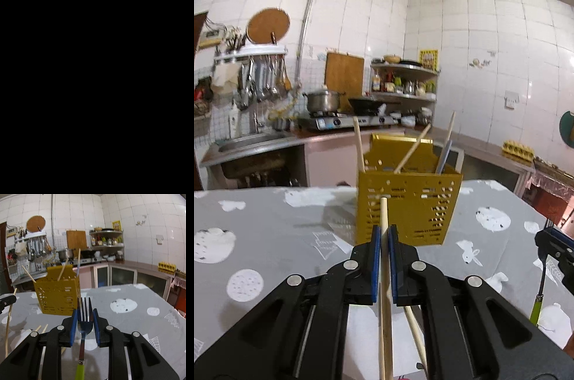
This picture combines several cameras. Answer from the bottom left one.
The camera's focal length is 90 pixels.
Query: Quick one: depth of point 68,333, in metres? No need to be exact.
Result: 0.07 m
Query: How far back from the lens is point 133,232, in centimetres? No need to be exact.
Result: 145 cm
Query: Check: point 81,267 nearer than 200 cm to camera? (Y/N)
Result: Y
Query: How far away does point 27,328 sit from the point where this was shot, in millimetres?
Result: 216 mm
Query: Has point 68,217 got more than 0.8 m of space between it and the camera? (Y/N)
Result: Y
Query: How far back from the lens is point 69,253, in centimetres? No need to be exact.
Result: 126 cm
